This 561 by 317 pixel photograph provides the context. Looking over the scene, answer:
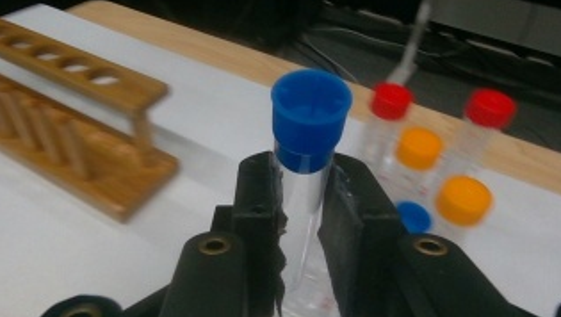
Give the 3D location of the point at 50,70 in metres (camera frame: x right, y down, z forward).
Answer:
(-0.164, -0.063, 0.268)

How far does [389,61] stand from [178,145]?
5.378ft

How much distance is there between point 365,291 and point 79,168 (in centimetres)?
25.9

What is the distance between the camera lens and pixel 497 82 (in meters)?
1.741

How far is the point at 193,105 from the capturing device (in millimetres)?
394

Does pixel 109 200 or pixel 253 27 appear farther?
pixel 253 27

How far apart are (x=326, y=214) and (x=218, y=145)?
269 mm

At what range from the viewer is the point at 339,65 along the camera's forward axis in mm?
1750

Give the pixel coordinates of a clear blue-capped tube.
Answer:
(308, 130)

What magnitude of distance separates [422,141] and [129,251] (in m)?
0.203

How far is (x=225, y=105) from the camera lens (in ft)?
1.310

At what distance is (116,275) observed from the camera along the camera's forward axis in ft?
0.821

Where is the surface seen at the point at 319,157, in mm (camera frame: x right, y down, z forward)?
(7, 0, 75)

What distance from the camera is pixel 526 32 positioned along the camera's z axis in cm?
145.9

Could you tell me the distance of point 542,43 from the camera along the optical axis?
4.787 feet

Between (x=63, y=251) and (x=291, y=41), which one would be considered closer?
(x=63, y=251)

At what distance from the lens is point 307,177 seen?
82 mm

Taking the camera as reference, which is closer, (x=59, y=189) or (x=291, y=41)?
(x=59, y=189)
